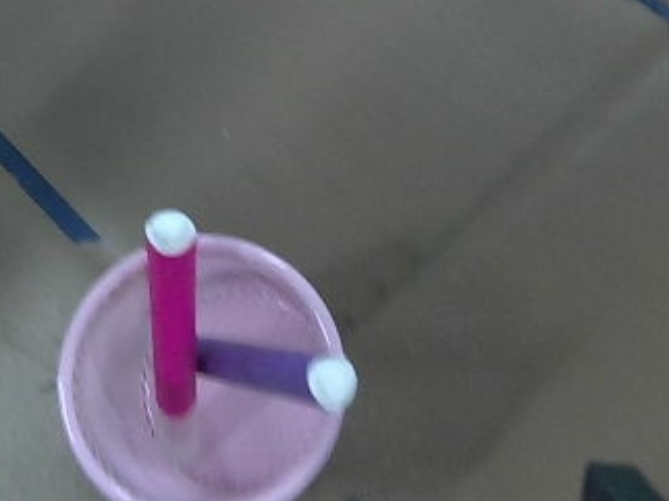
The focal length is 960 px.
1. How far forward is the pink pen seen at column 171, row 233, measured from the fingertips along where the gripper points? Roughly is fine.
~0.13 meters
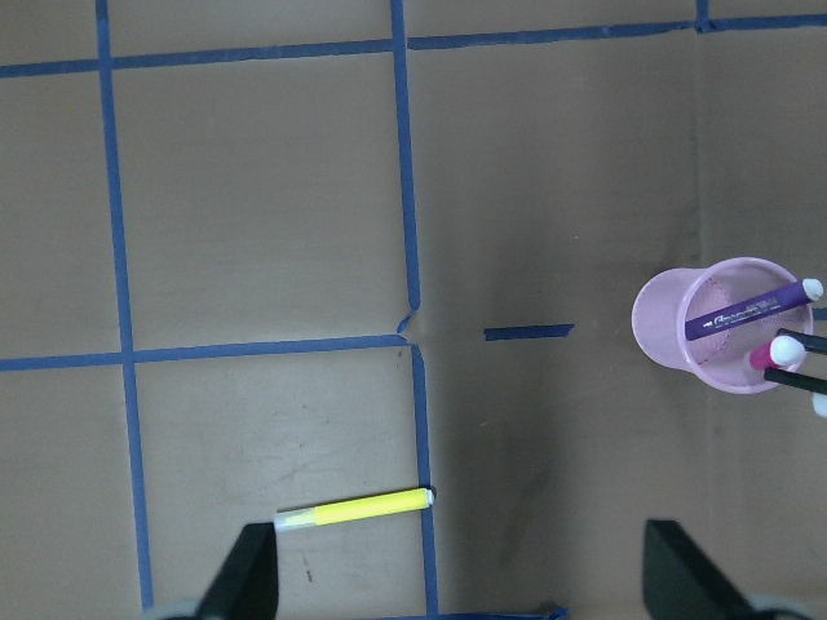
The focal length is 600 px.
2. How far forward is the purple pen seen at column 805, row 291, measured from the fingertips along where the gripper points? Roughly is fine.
~0.22 meters
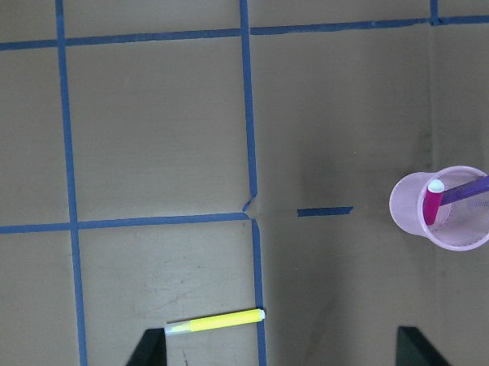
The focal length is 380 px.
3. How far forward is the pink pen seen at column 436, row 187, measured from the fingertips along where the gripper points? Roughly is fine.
~0.23 meters
